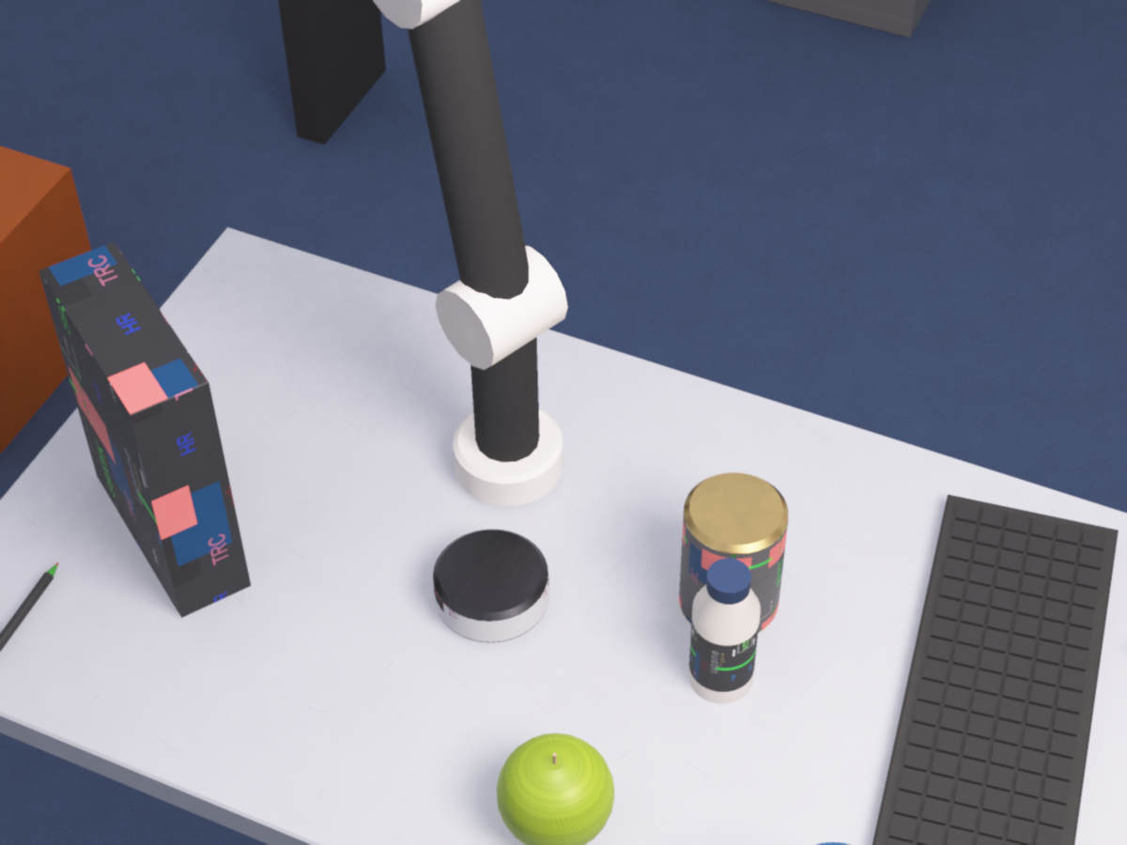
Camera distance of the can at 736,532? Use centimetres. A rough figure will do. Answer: 139 cm from the camera.
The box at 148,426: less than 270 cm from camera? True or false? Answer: True.
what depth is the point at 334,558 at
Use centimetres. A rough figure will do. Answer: The camera is 152 cm from the point at 334,558.
